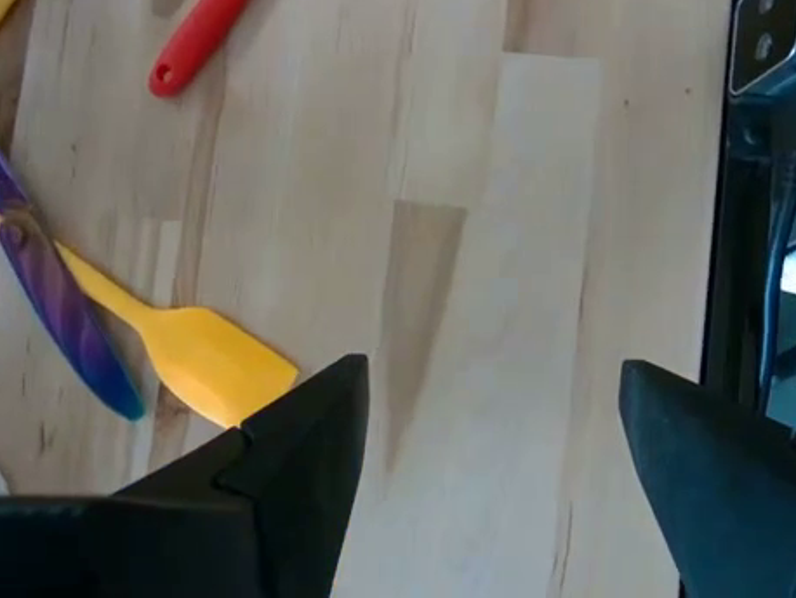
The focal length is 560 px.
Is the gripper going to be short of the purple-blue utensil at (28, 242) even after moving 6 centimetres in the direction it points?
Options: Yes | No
Yes
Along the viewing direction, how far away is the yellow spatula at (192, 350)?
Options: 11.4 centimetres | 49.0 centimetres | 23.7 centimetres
23.7 centimetres
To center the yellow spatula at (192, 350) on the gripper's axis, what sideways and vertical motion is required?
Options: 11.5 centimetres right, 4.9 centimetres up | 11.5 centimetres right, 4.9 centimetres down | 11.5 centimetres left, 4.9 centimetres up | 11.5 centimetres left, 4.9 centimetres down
11.5 centimetres left, 4.9 centimetres down
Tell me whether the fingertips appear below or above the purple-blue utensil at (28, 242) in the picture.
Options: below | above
below
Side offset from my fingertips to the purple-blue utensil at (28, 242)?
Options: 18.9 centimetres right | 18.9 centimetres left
18.9 centimetres left
